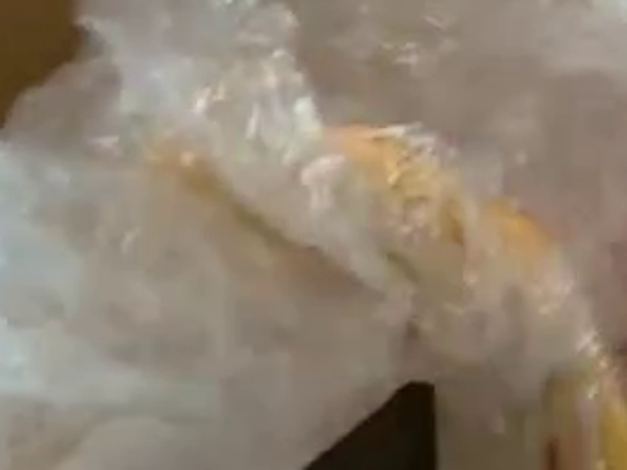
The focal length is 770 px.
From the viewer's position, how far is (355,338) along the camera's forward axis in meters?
0.109

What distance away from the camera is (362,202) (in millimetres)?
107

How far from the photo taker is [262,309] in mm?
117

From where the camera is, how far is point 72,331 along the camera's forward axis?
0.438ft

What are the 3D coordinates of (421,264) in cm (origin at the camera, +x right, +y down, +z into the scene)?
(1.5, 0.4, 10.1)

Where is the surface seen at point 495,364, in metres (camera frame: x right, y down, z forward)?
(0.023, 0.016, 0.093)

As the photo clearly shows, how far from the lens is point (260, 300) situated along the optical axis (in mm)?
118

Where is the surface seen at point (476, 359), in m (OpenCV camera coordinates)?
(0.021, 0.016, 0.095)

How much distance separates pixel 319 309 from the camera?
0.371 feet

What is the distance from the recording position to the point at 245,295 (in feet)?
0.390

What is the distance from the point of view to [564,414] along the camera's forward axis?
86 mm

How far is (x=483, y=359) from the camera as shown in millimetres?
94
